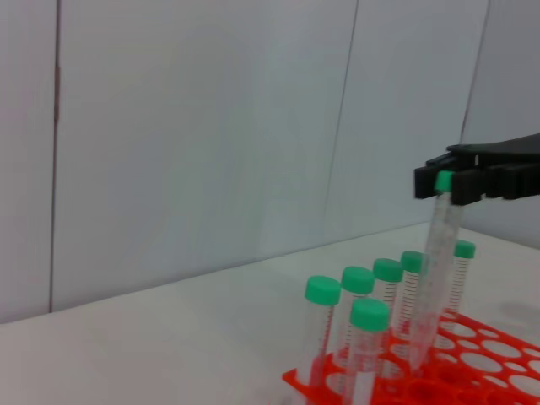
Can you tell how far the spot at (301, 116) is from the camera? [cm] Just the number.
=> 64.0
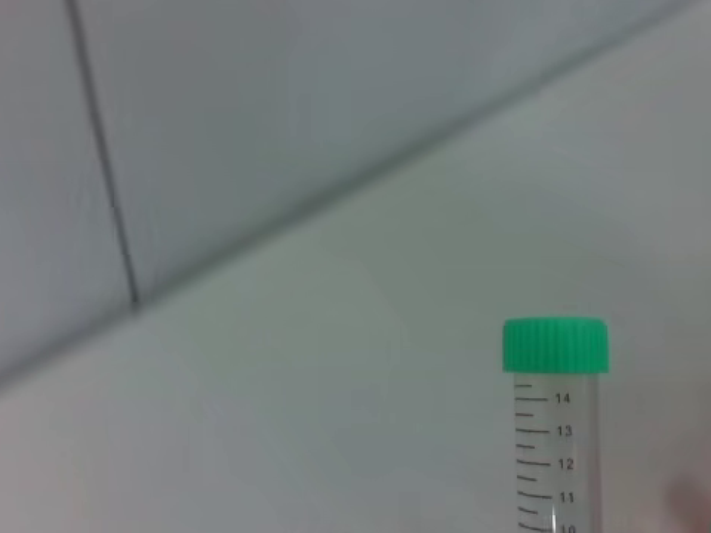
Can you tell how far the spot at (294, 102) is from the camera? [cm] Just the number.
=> 42.6
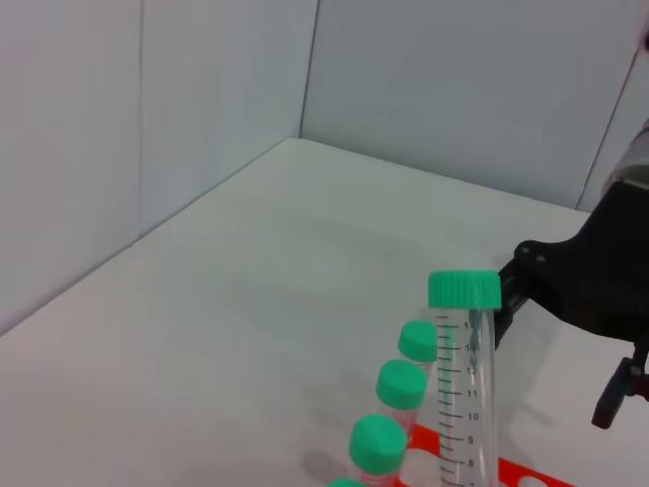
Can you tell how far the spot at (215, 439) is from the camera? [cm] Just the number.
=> 36.8
